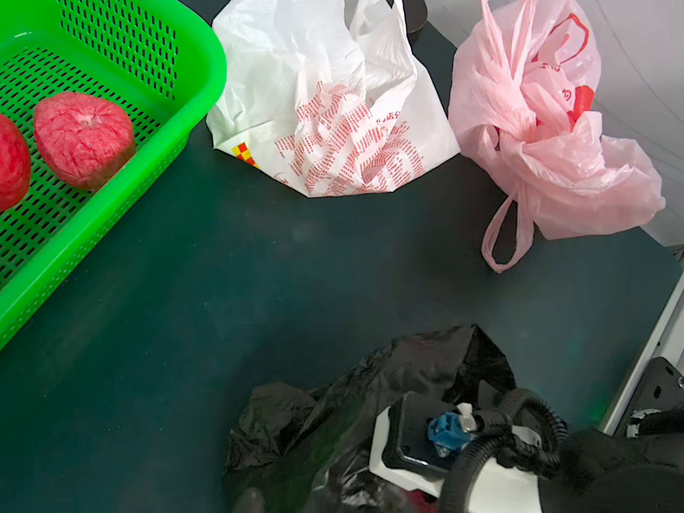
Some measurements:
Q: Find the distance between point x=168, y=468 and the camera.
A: 30.0 centimetres.
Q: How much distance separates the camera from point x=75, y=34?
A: 41.3 centimetres.
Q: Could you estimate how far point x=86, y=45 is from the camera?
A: 41.3 centimetres.
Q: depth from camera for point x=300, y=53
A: 40.7 centimetres.
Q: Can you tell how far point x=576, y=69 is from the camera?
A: 41.5 centimetres.
